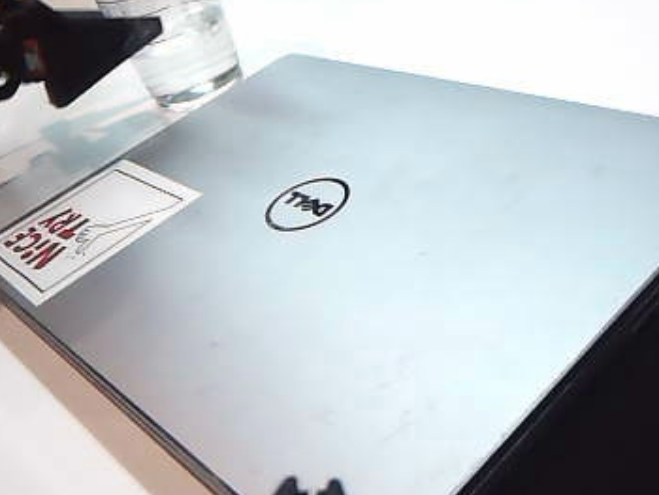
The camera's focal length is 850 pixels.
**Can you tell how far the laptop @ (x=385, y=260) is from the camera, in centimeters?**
Approximately 34.3 cm.

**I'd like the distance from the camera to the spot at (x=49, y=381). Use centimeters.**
Depth: 38.7 cm.

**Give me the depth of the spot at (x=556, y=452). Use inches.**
Looks like 10.3 in.

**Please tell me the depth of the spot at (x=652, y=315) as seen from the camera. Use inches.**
Approximately 11.5 in.

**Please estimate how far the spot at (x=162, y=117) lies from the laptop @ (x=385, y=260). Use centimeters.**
Just about 29.8 cm.

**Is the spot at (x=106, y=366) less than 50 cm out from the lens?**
Yes.

